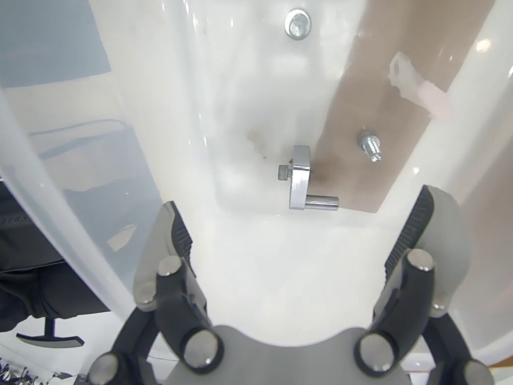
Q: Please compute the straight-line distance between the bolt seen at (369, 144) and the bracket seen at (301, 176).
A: Roughly 4.4 centimetres
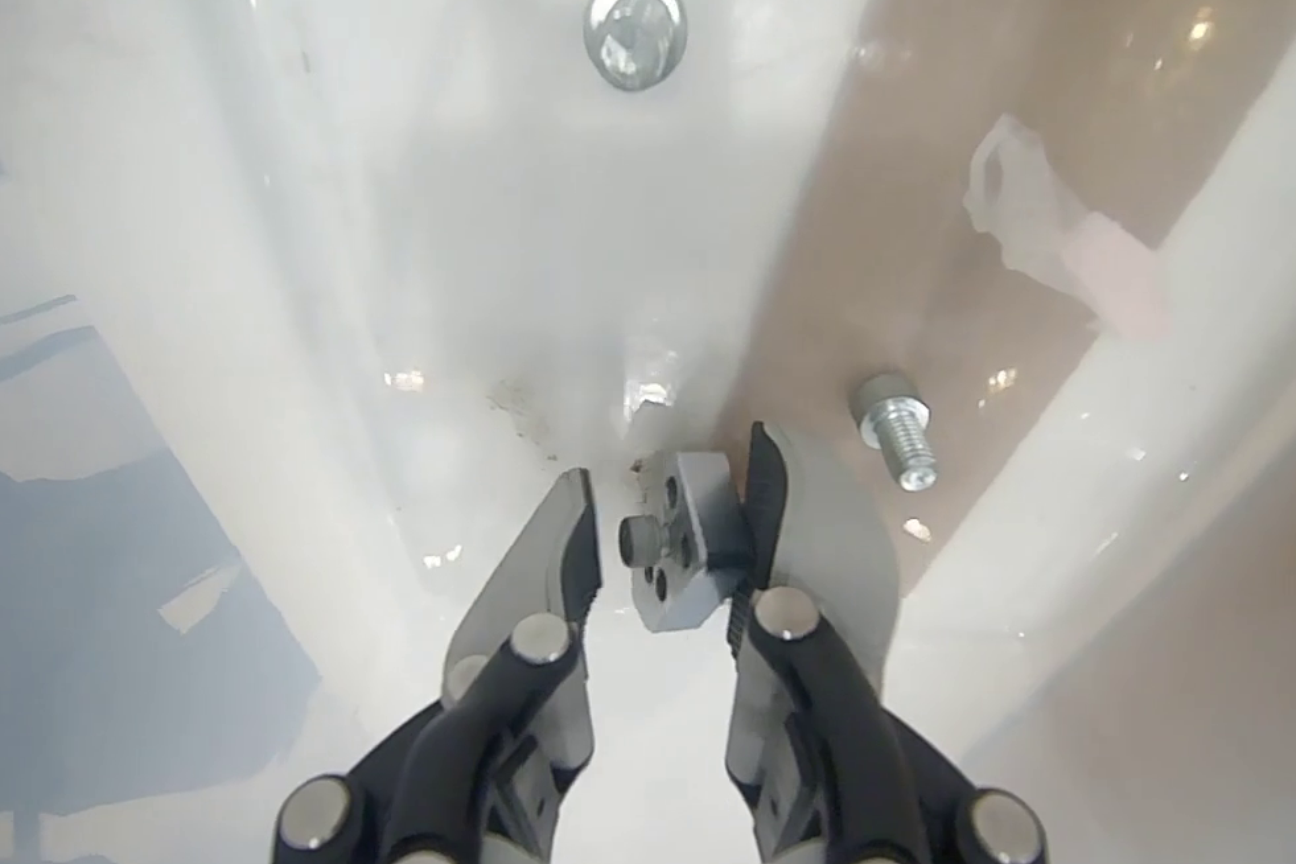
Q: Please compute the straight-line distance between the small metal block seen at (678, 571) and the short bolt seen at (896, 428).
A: Roughly 4.7 centimetres
